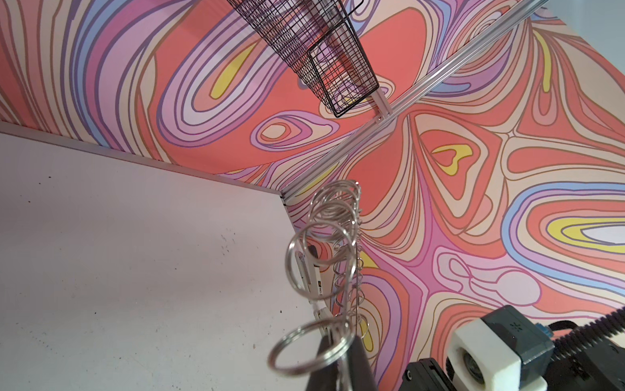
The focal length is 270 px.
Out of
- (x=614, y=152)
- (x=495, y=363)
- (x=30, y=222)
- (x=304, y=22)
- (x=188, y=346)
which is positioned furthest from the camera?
(x=614, y=152)

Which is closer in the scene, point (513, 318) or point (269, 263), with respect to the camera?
point (513, 318)

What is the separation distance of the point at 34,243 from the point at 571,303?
986 millimetres

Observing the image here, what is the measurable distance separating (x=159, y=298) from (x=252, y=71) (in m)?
0.424

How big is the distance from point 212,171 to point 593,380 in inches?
30.19

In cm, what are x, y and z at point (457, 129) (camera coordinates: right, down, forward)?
(42.8, -18.0, 74.7)

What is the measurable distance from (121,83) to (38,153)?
0.151 meters

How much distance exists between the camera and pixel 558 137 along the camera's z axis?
0.616 meters

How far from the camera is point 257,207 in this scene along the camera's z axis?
802mm

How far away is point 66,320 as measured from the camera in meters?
0.355

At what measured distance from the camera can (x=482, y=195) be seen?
0.689 meters

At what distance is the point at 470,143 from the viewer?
724mm

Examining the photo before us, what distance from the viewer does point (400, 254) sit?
781 mm

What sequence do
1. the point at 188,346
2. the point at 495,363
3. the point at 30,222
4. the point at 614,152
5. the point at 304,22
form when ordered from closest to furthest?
1. the point at 495,363
2. the point at 30,222
3. the point at 188,346
4. the point at 304,22
5. the point at 614,152

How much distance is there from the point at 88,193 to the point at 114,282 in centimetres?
14.6

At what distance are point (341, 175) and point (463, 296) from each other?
50.0cm

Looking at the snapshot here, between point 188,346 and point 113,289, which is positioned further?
point 188,346

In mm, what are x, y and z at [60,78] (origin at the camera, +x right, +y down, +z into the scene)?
(-367, -161, 436)

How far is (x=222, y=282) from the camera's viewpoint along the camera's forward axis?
56.1 cm

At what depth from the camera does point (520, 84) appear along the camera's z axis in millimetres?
679

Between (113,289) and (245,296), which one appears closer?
(113,289)

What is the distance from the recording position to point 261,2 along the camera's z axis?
1.433ft

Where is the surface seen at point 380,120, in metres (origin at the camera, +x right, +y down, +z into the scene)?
(0.224, -0.227, 0.852)
